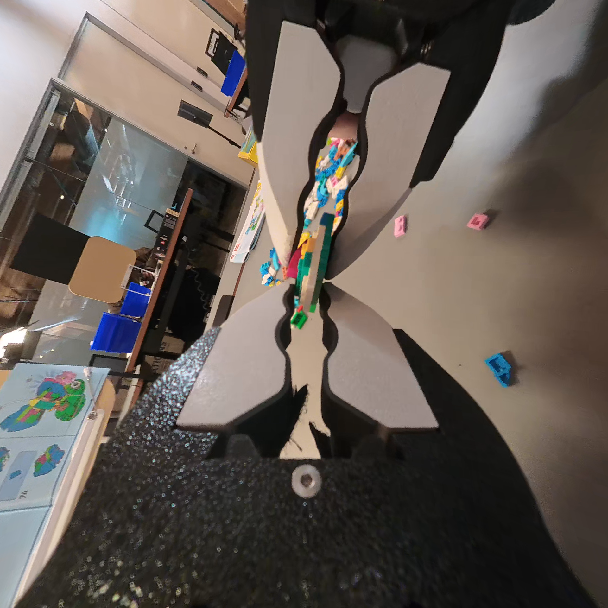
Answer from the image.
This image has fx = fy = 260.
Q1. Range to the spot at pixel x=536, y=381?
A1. 0.114 meters

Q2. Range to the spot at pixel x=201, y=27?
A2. 3.679 meters

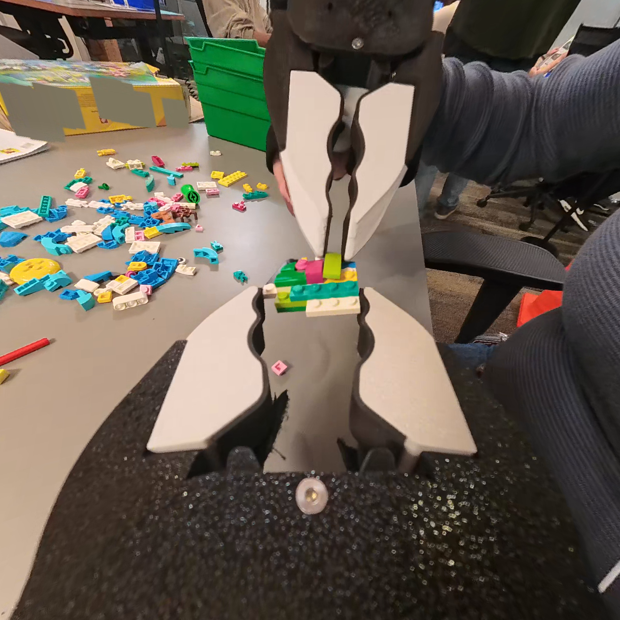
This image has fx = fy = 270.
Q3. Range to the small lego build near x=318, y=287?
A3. 0.126 meters

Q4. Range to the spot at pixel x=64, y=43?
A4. 2.139 meters

